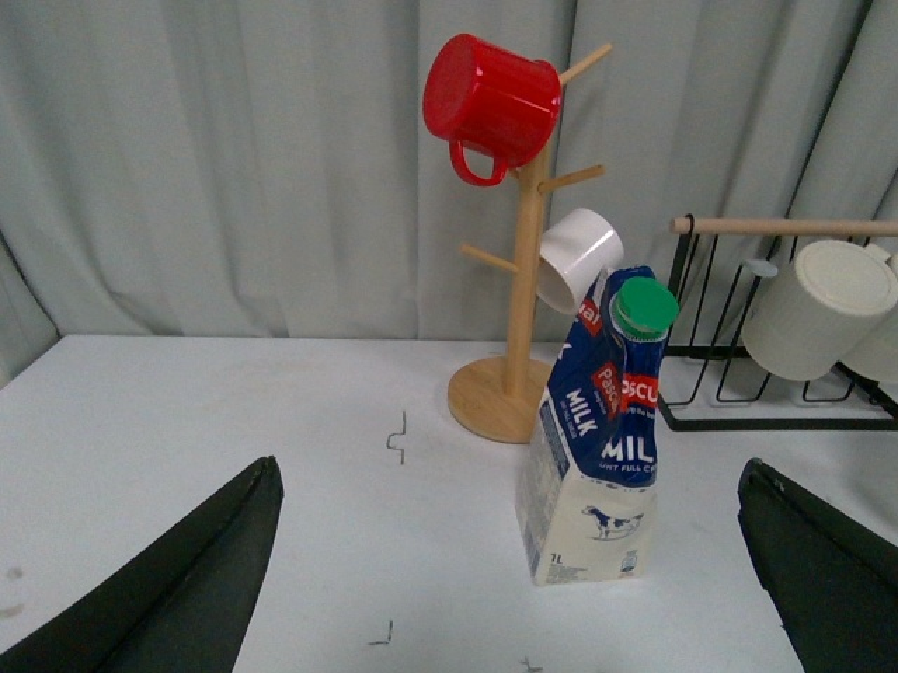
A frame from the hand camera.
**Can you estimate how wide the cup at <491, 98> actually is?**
9.0 centimeters

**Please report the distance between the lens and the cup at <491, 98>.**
34.8 centimeters

